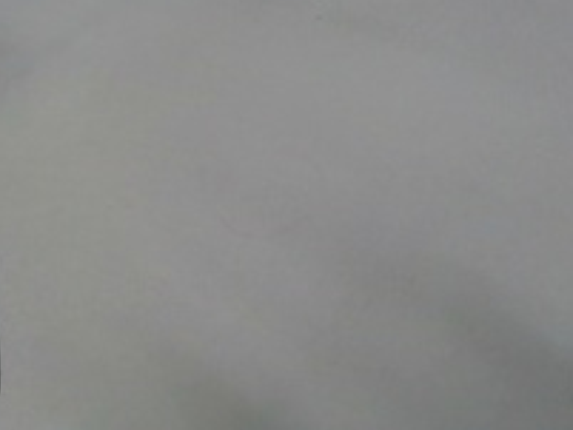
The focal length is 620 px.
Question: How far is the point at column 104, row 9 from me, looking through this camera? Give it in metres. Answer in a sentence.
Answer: Looking through the camera, the point at column 104, row 9 is about 0.324 metres away.

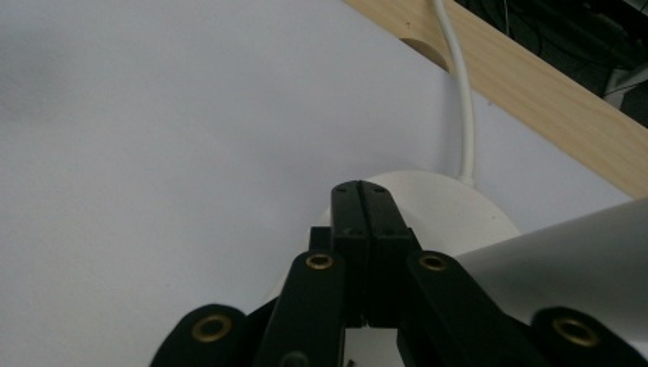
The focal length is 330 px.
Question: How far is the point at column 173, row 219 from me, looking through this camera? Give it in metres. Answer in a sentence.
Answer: Looking through the camera, the point at column 173, row 219 is about 0.146 metres away.

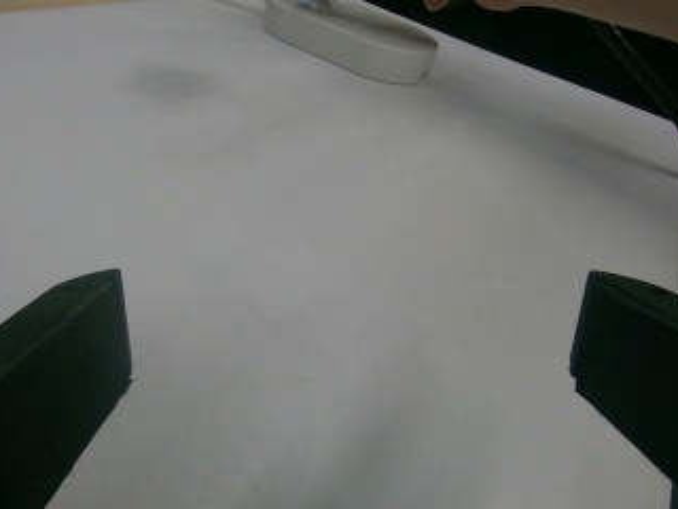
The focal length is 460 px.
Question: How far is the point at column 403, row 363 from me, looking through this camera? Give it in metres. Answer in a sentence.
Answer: Looking through the camera, the point at column 403, row 363 is about 0.192 metres away.

